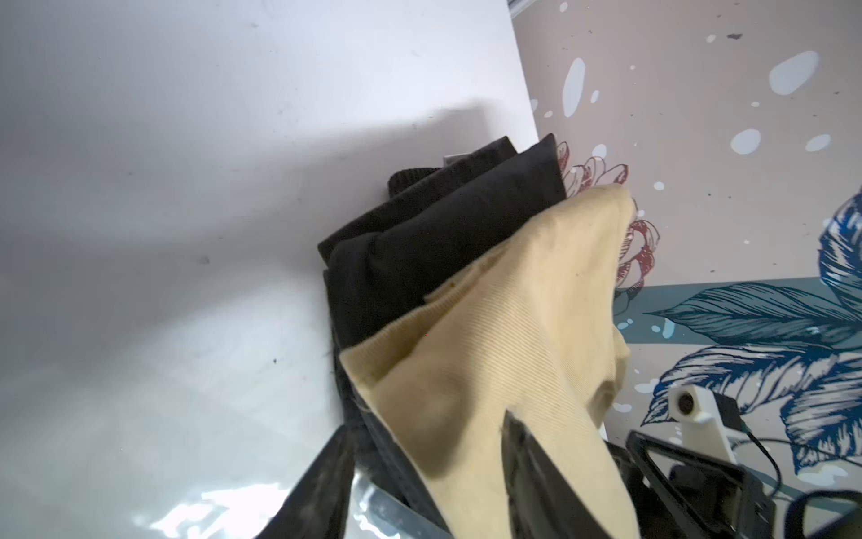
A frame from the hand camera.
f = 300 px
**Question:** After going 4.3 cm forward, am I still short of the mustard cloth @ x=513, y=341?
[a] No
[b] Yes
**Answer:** a

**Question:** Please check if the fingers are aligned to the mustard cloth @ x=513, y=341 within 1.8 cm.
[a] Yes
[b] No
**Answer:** b

